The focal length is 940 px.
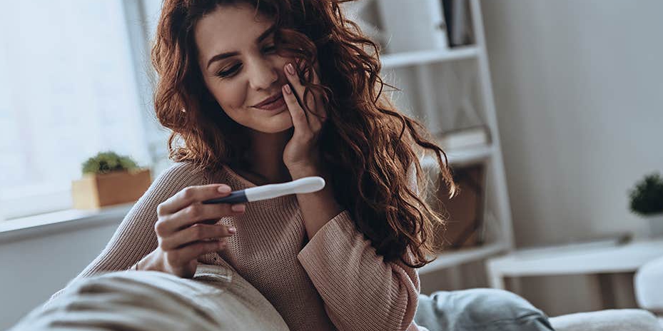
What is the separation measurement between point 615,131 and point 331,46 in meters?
2.20

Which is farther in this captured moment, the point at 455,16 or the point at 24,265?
the point at 455,16

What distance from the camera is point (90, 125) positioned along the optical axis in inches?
126

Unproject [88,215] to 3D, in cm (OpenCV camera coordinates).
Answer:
(-70, 14, 275)

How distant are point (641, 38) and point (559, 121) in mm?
454

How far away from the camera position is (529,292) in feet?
11.7

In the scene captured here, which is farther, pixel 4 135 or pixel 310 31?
pixel 4 135

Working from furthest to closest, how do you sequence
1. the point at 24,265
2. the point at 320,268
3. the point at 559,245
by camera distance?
1. the point at 559,245
2. the point at 24,265
3. the point at 320,268

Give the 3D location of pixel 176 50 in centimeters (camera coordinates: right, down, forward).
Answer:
(-21, -16, 129)

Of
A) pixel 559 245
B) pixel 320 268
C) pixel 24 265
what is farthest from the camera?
pixel 559 245

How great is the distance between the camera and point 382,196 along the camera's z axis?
1314 millimetres

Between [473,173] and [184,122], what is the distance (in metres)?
2.24

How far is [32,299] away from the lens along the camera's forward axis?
2651mm

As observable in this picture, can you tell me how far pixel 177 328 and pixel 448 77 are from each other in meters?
3.01

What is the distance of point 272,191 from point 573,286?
2649 millimetres

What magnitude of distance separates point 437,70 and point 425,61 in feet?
0.71

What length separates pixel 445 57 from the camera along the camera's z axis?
3.33 metres

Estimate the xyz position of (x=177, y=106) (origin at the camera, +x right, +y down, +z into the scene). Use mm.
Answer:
(-216, -83, 1329)

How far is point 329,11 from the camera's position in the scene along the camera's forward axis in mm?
1334

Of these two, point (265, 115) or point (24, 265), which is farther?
point (24, 265)

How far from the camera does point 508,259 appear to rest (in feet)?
10.4

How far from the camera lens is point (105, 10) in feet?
10.7

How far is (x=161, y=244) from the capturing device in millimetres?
1016
